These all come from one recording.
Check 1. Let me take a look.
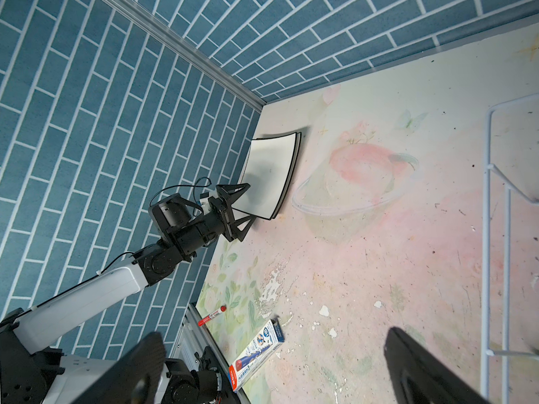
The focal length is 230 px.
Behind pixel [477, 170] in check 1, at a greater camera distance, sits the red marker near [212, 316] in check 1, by 370 mm.
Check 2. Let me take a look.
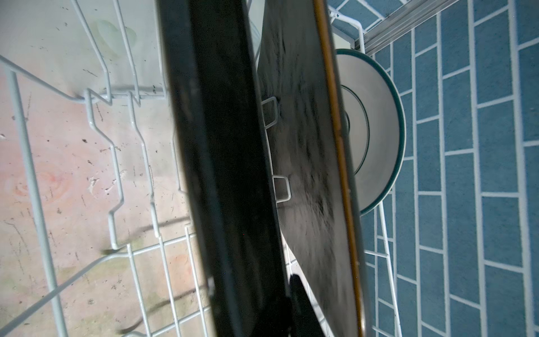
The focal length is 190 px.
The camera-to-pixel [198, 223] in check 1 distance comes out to 495 mm.
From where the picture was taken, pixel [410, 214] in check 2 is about 365 mm away.
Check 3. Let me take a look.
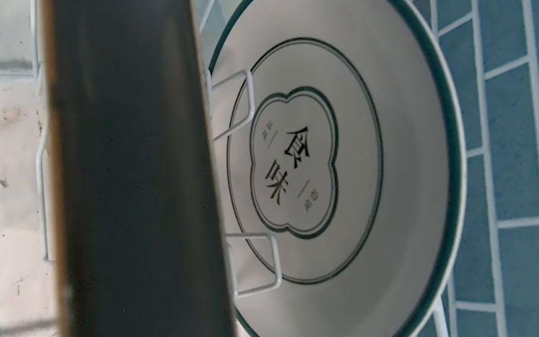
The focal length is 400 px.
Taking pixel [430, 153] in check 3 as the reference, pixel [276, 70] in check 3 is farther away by 73 mm.
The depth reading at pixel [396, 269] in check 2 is 380 mm.
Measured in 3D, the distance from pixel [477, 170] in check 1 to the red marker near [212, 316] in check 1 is 685 mm.
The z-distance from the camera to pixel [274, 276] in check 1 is 530 mm.
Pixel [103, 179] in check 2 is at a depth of 196 mm.
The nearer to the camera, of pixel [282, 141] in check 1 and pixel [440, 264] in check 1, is pixel [440, 264] in check 1.
